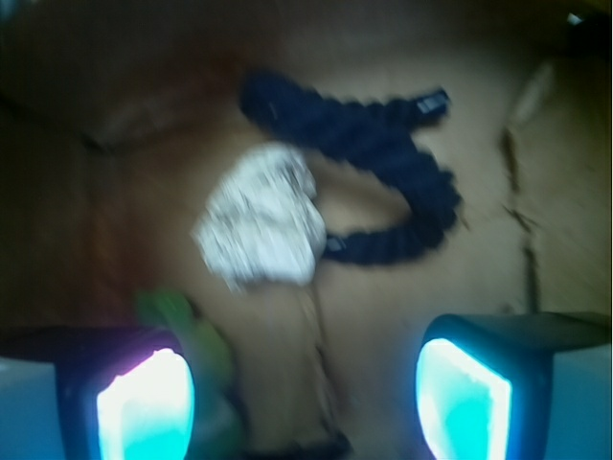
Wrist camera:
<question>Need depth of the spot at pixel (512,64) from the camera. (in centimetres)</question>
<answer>15.6 centimetres.</answer>
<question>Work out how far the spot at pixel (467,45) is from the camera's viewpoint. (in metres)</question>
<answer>0.160 metres.</answer>
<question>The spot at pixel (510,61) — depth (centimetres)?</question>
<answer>15.6 centimetres.</answer>
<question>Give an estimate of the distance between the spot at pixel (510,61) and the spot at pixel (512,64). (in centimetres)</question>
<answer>0.2 centimetres.</answer>
